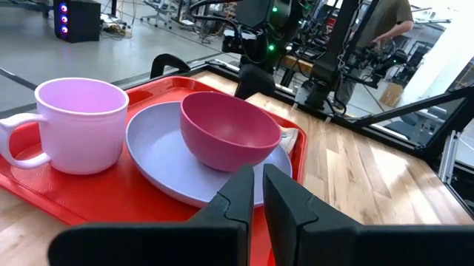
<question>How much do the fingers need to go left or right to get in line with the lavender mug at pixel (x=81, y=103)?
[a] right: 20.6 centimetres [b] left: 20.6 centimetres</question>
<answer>[b] left: 20.6 centimetres</answer>
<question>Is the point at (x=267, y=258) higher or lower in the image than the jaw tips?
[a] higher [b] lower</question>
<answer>[b] lower</answer>
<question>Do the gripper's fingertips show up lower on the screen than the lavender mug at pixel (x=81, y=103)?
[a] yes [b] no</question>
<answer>[a] yes</answer>
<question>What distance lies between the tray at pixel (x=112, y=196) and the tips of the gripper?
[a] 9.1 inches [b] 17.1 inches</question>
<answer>[a] 9.1 inches</answer>
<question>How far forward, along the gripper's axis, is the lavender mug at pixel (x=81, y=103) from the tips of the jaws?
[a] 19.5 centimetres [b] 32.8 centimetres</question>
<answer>[a] 19.5 centimetres</answer>
